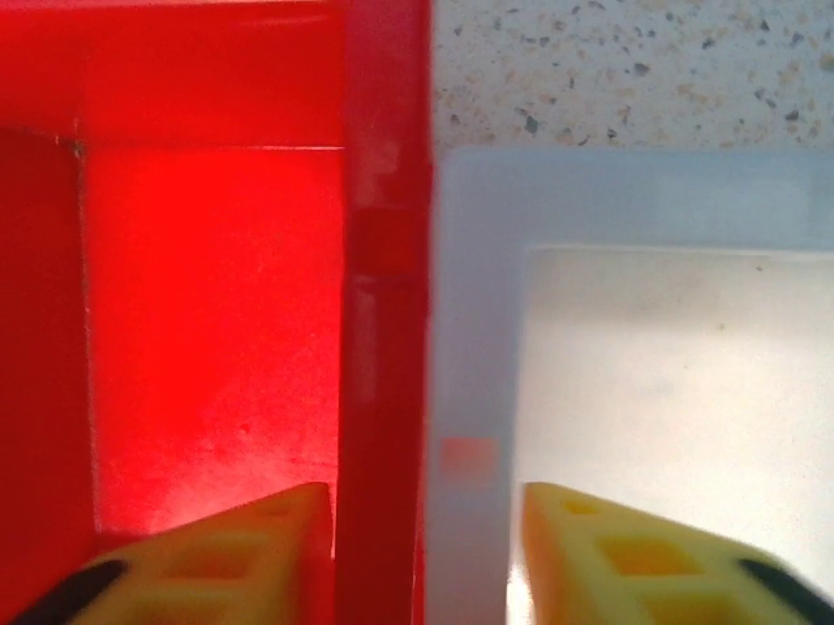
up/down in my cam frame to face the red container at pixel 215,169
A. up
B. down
A
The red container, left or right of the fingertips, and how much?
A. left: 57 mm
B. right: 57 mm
A
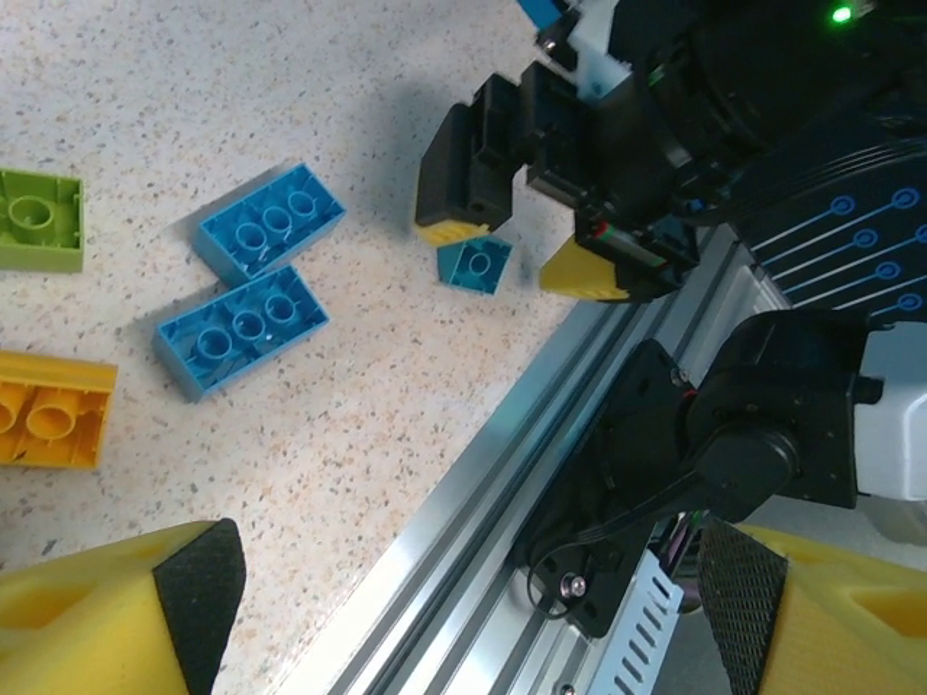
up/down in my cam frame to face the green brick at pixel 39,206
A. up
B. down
A
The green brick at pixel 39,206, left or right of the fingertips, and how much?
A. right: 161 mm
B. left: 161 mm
B
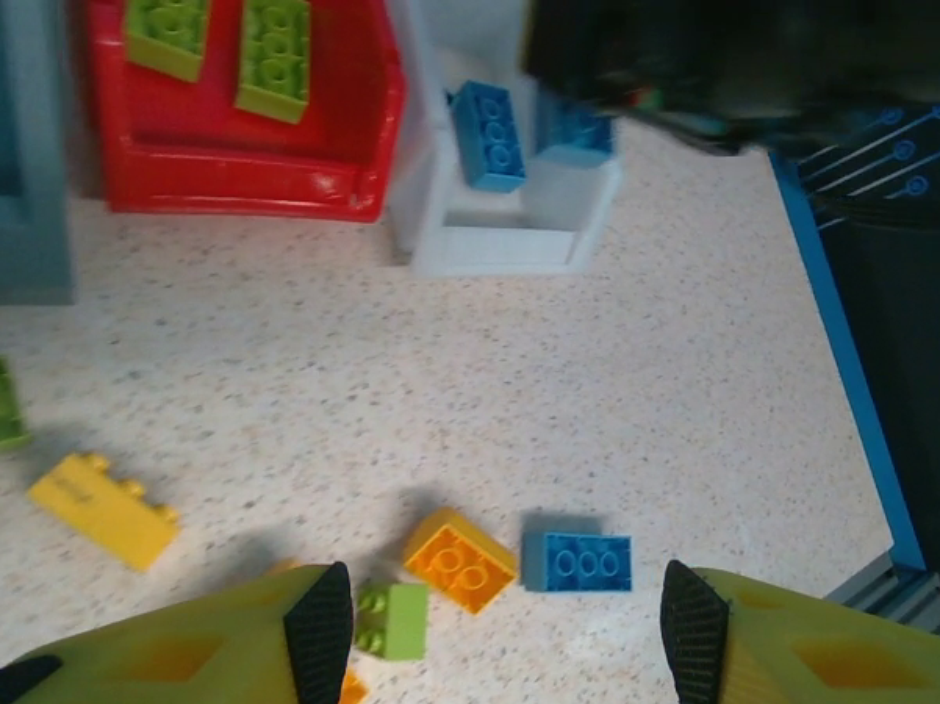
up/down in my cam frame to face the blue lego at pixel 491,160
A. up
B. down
A
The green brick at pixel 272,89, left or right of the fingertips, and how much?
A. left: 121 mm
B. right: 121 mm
A
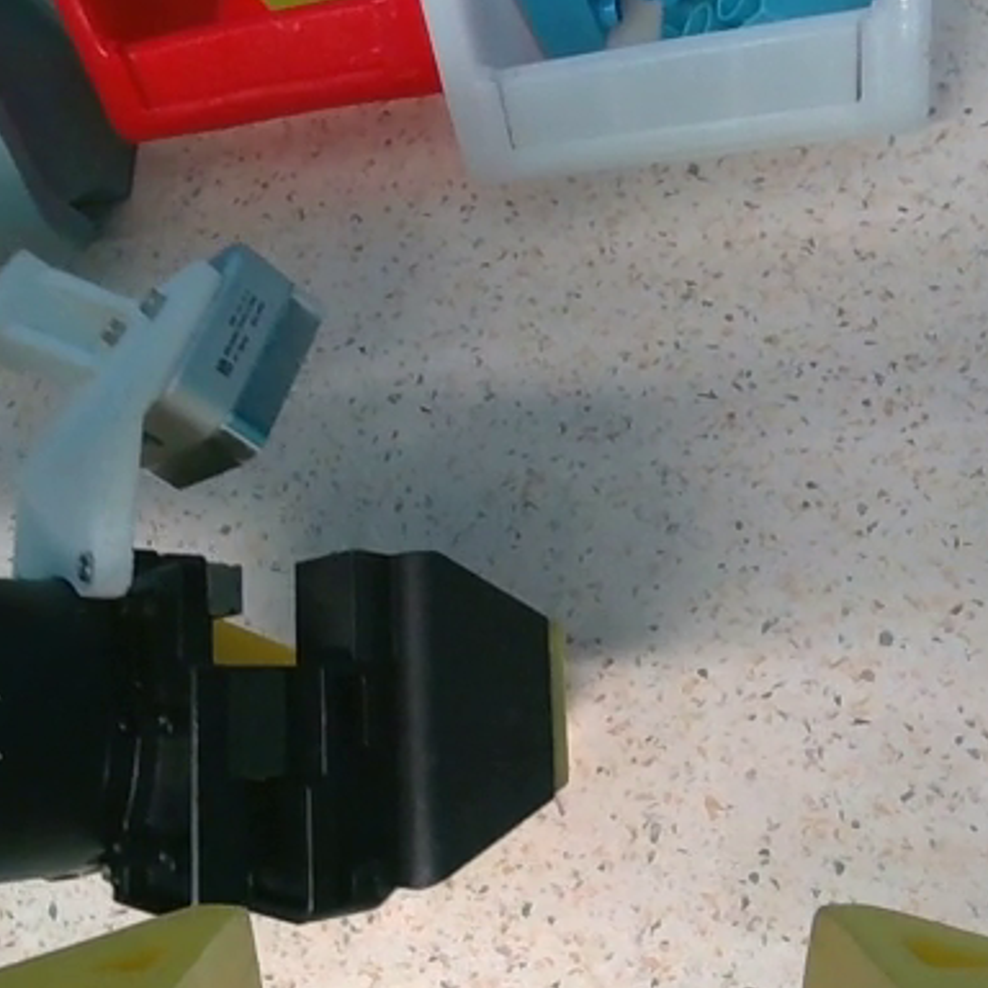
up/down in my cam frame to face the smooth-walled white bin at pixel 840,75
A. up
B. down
A
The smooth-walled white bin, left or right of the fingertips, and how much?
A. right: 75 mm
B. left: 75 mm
A
